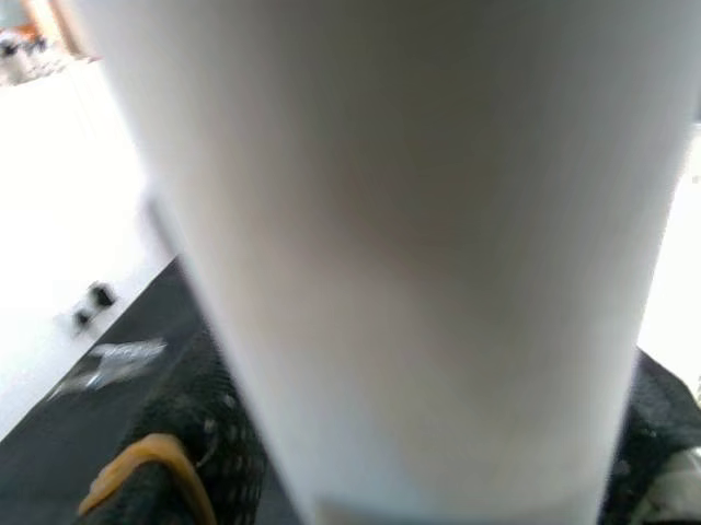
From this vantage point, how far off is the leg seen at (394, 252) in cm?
4.7 cm.
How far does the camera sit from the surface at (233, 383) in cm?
6.5 cm.
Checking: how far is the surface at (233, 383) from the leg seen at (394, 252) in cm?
3.4 cm.
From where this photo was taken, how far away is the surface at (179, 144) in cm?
4.7 cm.
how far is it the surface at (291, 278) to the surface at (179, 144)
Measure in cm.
1.9 cm.
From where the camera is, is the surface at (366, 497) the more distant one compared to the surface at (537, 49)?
Yes.
